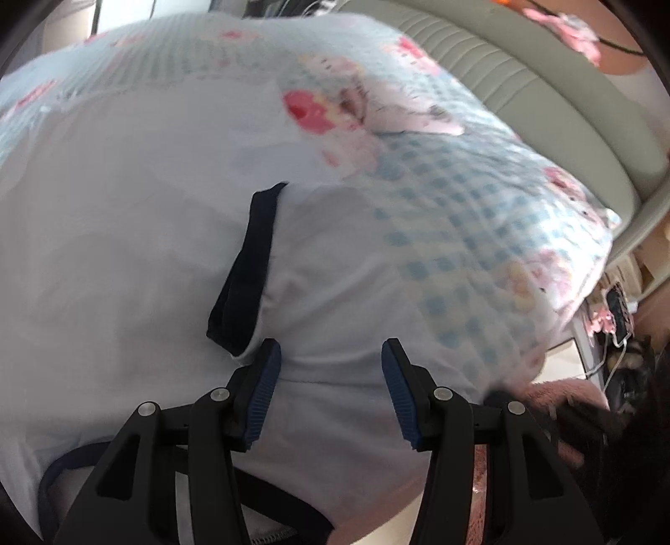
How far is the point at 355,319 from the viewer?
12.8 cm

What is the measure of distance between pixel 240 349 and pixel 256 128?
0.693ft

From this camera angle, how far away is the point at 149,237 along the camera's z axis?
12.0cm

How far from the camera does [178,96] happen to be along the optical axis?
0.695 ft

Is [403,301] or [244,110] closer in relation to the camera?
[403,301]

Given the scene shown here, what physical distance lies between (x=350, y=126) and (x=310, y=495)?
34.8 cm

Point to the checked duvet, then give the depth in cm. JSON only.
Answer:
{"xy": [460, 235], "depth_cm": 24.0}

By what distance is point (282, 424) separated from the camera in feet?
0.333

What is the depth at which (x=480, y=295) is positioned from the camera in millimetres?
200

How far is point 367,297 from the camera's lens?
134 millimetres

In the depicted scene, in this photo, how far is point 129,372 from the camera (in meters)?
0.083

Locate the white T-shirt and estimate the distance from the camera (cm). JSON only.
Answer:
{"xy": [125, 252], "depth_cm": 11.0}

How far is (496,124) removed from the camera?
0.433 m

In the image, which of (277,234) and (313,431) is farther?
(277,234)

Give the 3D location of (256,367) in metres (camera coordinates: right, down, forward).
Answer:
(-0.027, 0.034, 0.091)

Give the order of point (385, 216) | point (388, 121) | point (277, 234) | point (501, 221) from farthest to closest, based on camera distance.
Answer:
point (388, 121), point (501, 221), point (385, 216), point (277, 234)

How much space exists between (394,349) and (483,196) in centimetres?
26.1

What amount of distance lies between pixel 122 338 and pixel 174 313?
30mm

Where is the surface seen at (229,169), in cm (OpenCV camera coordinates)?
(-7.5, -8.2, 17.3)
